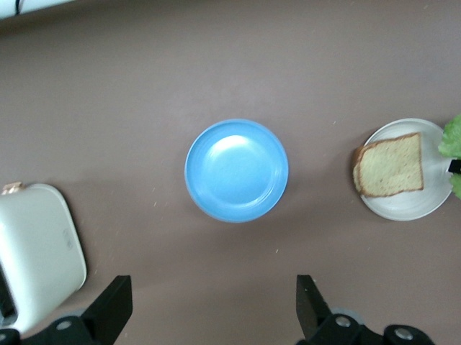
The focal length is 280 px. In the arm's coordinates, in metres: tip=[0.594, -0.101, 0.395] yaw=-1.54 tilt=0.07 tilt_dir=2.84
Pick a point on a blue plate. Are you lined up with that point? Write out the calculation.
Blue plate: pixel (235, 170)
Going straight down, the gripper lands at: (232, 176)
Offset right in the image: about 0.007 m
Offset up in the image: about 0.011 m
Image right, in the arm's axes = (cos(yaw), sin(yaw)) = (cos(-1.54), sin(-1.54)) = (0.031, -1.000)
Image up, in the arm's axes = (-sin(yaw), cos(yaw)) = (1.000, 0.031)
Move = offset right * image right + offset up * image up = 0.007 * (0.031, -1.000) + 0.011 * (1.000, 0.031) = (0.011, -0.007) m
New position = tip + move = (0.594, -0.101) + (0.011, -0.007) = (0.605, -0.108) m
Distance to move = sqrt(0.011^2 + (-0.007)^2) = 0.013 m
Lined up (within 0.02 m)? 0.013 < 0.02, so yes
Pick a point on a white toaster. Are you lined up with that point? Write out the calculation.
White toaster: pixel (42, 260)
Going straight down, the gripper lands at: (232, 176)
Offset right in the image: about -0.319 m
Offset up in the image: about -0.121 m
Image right, in the arm's axes = (cos(yaw), sin(yaw)) = (cos(-1.54), sin(-1.54)) = (0.031, -1.000)
Image up, in the arm's axes = (-sin(yaw), cos(yaw)) = (1.000, 0.031)
Move = offset right * image right + offset up * image up = -0.319 * (0.031, -1.000) + (-0.121) * (1.000, 0.031) = (-0.131, 0.315) m
New position = tip + move = (0.594, -0.101) + (-0.131, 0.315) = (0.463, 0.214) m
Distance to move = sqrt((-0.131)^2 + 0.315^2) = 0.341 m
Lined up (within 0.02 m)? 0.341 >= 0.02, so no
